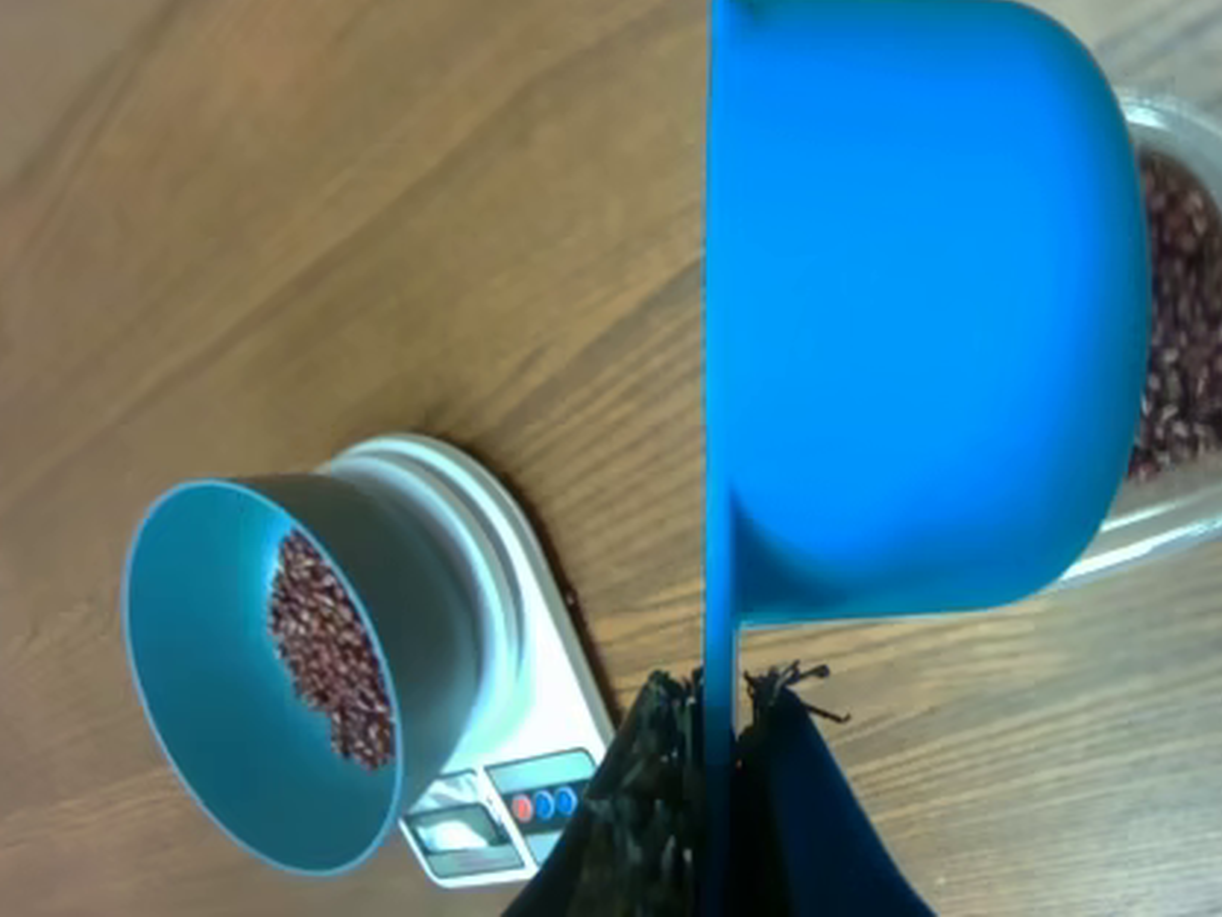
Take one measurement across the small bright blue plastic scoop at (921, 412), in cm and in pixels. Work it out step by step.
True size: about 4.4 cm
Edge pixels: (709, 411), (1136, 414)
Size in pixels = sqrt((1136 - 709)^2 + (414 - 411)^2) = 427 px
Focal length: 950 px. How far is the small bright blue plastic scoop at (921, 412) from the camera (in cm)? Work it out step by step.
Distance from the camera = focal length * true size / size in pixels = 950 * 4.4 / 427 = 9.8 cm
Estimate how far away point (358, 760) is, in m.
0.435
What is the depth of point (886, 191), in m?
0.093
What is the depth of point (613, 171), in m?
0.382
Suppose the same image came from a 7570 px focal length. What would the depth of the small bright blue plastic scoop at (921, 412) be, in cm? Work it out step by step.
Distance from the camera = focal length * true size / size in pixels = 7570 * 4.4 / 427 = 78.0 cm
